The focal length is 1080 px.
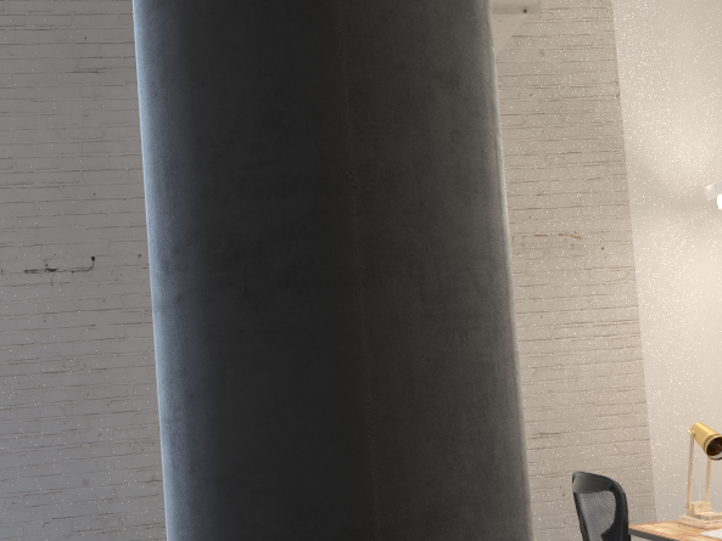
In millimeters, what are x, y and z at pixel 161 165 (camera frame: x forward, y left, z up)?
(1474, 268, 140)

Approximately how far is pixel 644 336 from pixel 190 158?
200 inches

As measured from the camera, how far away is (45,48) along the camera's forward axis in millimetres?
5867

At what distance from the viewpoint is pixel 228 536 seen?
1.35m

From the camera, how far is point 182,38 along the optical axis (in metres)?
1.44

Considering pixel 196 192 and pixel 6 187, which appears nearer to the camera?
pixel 196 192

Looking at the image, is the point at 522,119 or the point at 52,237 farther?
the point at 522,119

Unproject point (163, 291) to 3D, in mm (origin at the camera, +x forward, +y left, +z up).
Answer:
(1466, 266, -29)

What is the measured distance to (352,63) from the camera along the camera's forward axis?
1.38m

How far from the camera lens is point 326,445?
131 cm

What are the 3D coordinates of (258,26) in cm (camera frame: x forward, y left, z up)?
(139, 13, 31)

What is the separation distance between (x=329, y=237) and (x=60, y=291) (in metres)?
4.63

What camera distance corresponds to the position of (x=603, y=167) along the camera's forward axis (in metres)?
6.23

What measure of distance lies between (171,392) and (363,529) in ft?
1.09

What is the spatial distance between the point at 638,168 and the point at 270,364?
17.3 feet

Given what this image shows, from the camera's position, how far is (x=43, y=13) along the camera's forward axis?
19.3ft

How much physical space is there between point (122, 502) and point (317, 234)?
460 centimetres

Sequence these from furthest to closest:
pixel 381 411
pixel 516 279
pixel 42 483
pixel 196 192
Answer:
1. pixel 516 279
2. pixel 42 483
3. pixel 196 192
4. pixel 381 411

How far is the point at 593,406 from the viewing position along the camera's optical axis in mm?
6037

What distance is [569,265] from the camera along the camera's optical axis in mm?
6125

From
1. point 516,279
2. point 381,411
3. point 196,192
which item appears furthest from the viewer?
point 516,279

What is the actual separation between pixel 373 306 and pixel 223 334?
20 centimetres

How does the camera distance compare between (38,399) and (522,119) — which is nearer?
(38,399)
